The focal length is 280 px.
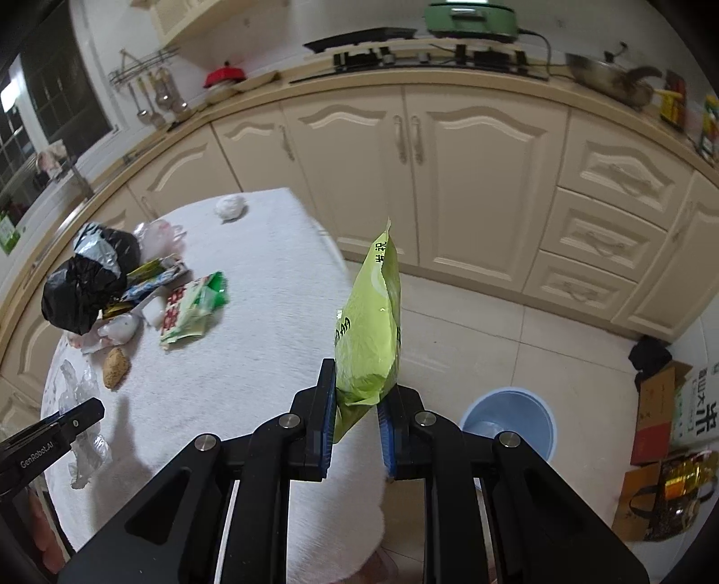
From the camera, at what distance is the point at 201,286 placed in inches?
8.61

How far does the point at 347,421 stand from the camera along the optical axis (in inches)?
4.00

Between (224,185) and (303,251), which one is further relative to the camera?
(224,185)

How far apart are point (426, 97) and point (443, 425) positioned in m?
0.682

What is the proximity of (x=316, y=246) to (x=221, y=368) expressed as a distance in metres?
0.127

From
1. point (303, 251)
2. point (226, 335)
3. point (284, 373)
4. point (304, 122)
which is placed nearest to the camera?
point (284, 373)

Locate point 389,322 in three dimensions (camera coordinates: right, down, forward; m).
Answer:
(0.010, 0.008, 0.080)

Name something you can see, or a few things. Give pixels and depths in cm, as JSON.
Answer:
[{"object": "light green snack bag", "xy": [371, 333], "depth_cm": 8.3}, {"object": "blue bin", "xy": [510, 422], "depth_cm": 62.5}]

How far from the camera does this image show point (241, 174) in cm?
103.1

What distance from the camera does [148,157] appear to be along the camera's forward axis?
69.3cm

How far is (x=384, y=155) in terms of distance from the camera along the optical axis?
70.5 cm

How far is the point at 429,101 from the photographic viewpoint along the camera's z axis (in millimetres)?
517

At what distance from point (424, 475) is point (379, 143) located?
2.540ft

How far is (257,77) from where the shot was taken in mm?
993

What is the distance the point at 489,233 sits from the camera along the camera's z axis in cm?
74.7

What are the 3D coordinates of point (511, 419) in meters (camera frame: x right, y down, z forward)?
(0.430, 0.339, 0.618)

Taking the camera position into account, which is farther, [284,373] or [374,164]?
[374,164]

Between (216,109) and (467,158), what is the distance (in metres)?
0.919
